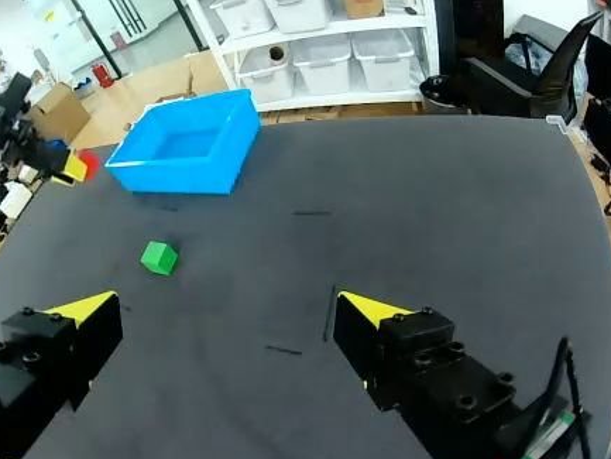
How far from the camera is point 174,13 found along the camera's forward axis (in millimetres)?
2525

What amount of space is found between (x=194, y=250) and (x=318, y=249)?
15.6cm

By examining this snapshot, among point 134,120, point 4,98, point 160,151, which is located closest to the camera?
point 4,98

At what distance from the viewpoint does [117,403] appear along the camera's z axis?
246 mm

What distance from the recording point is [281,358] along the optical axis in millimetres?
261

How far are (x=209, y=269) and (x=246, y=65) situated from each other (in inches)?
59.75

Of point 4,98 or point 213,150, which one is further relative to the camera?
point 213,150

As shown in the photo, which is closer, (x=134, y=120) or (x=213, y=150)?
(x=213, y=150)

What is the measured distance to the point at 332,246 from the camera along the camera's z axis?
1.052 feet

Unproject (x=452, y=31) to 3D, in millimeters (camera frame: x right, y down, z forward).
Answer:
(772, -887, 1080)

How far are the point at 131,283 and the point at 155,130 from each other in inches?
12.34

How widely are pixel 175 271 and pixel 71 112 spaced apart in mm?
3311

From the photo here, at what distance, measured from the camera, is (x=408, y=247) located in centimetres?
29.8

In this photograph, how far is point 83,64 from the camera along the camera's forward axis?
297.5 cm

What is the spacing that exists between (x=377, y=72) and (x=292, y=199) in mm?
1235

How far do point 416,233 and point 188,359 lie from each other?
27.0 centimetres

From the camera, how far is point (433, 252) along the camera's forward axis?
287 mm

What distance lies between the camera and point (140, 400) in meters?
0.248

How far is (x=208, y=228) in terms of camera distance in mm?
374

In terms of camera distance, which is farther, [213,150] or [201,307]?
[213,150]

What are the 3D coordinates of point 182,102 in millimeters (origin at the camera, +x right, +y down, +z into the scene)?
(-212, -225, 461)

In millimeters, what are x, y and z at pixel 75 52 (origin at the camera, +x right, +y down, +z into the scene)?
(-3241, -2551, 2797)

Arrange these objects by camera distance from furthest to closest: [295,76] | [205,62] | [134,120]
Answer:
[205,62] → [134,120] → [295,76]
